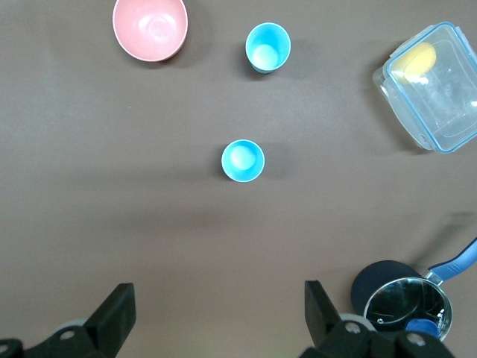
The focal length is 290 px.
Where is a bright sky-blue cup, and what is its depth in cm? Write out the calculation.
Pixel: (269, 44)
Endpoints: (257, 25), (278, 67)
Size in pixels = sqrt((278 - 257)**2 + (67 - 25)**2) = 47 px
Actual size ~ 8.3 cm
Distance from the camera = focal length * actual size / size in pixels = 290 * 8.3 / 47 = 51.2 cm
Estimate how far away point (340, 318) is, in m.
0.117
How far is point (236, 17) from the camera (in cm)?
54.8
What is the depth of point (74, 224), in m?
0.630
